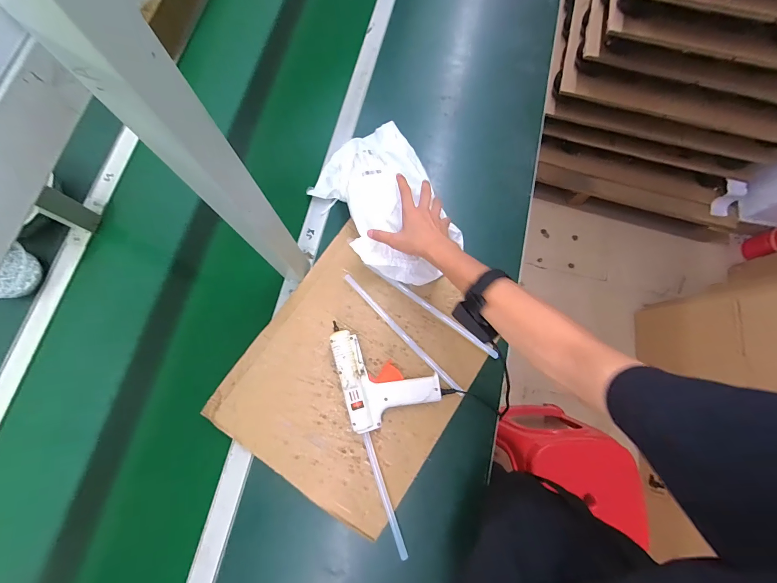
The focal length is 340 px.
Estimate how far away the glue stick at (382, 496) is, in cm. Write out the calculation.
Edges: (364, 432), (405, 560)
Real size ≈ 22.2 cm
Apparent size = √((405 - 364)² + (560 - 432)²) = 134 px
Depth = focal length × real size / apparent size = 340 × 22.2 / 134 = 56.3 cm
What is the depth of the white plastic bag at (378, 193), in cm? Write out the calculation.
Edges: (337, 150), (440, 276)
Real size ≈ 30.9 cm
Apparent size = √((440 - 337)² + (276 - 150)²) = 163 px
Depth = focal length × real size / apparent size = 340 × 30.9 / 163 = 64.5 cm
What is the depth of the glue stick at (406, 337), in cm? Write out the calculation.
Edges: (344, 275), (459, 392)
Real size ≈ 29.7 cm
Apparent size = √((459 - 344)² + (392 - 275)²) = 164 px
Depth = focal length × real size / apparent size = 340 × 29.7 / 164 = 61.6 cm
